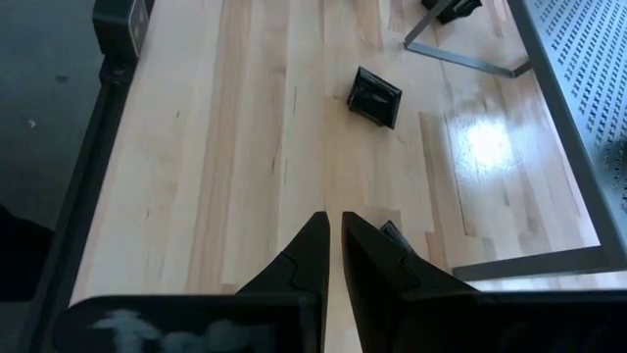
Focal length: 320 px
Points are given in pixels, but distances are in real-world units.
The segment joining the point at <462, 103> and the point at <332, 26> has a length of 0.213 metres.
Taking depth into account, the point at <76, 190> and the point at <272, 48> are 0.235 metres apart.
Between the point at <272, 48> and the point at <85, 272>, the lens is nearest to the point at <85, 272>.
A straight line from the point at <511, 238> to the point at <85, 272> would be 0.441 metres long.
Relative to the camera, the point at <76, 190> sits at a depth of 0.235 metres.
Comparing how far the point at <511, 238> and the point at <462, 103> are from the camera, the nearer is the point at <511, 238>.
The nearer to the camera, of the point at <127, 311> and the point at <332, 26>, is the point at <127, 311>.
